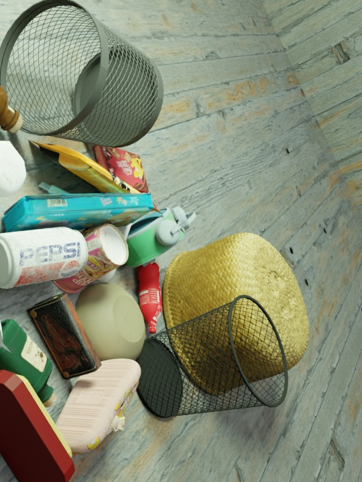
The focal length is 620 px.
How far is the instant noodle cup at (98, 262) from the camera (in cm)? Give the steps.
Edge pixels: (53, 281), (125, 237)
Real size: about 13.6 cm
Size in the image = sqrt((125 - 53)^2 + (281 - 237)^2) = 84 px
Depth = focal length * real size / size in the image = 620 * 13.6 / 84 = 100.4 cm
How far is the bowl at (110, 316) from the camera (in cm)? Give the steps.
Edge pixels: (109, 282), (109, 359)
Real size: about 12.9 cm
Size in the image = 359 - 282 = 77 px
Depth = focal length * real size / size in the image = 620 * 12.9 / 77 = 103.9 cm
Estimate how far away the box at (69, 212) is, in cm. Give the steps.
Edge pixels: (4, 214), (153, 209)
Real size: about 23.4 cm
Size in the image = sqrt((153 - 4)^2 + (214 - 209)^2) = 149 px
Depth = focal length * real size / size in the image = 620 * 23.4 / 149 = 97.4 cm
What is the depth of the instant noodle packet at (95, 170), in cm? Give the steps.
Edge pixels: (30, 141), (147, 193)
Real size: about 22.2 cm
Size in the image = sqrt((147 - 30)^2 + (193 - 141)^2) = 128 px
Depth = focal length * real size / size in the image = 620 * 22.2 / 128 = 107.5 cm
